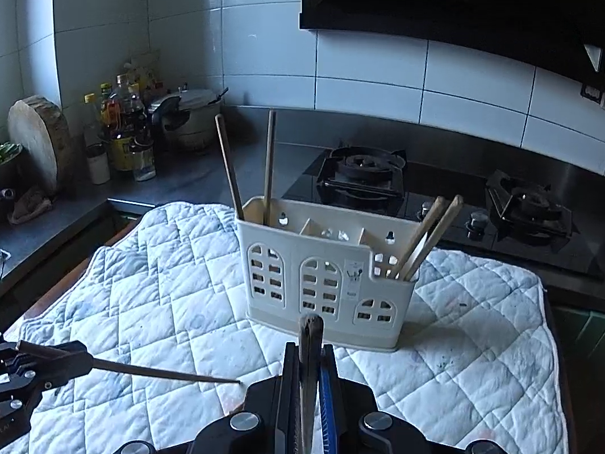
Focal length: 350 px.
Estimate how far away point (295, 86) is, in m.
1.000
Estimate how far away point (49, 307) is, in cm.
44.2
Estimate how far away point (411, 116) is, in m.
0.946
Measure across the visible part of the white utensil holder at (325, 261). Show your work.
Actual size ≈ 18.6 cm
Edges: (241, 258), (412, 290)
Apparent size = sqrt((412 - 241)^2 + (290 - 258)^2) = 174 px
